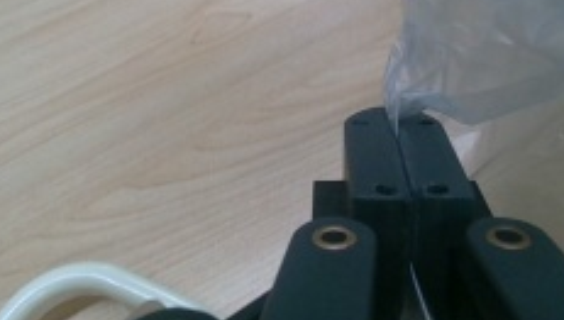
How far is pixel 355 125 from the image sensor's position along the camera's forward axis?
0.111 m

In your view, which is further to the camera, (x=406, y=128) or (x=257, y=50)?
(x=257, y=50)

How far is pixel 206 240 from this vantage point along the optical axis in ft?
0.659

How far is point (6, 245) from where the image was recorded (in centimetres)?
20.7

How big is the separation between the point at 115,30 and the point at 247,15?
0.062 m

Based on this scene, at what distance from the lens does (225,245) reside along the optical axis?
199 millimetres

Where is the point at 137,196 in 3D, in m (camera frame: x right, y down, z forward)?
(-0.054, 0.014, 0.212)

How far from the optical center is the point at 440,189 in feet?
0.272

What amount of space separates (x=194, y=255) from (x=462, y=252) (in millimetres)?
139

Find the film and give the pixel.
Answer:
(396, 123)

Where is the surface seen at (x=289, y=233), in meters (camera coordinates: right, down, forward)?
(0.003, 0.027, 0.199)

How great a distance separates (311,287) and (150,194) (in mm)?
156

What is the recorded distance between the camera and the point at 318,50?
238 millimetres

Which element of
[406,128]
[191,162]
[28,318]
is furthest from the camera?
[191,162]

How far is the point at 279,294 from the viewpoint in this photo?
64 mm

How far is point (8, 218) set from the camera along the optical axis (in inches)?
8.35

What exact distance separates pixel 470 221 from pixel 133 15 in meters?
0.219

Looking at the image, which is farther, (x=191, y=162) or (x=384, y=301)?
(x=191, y=162)
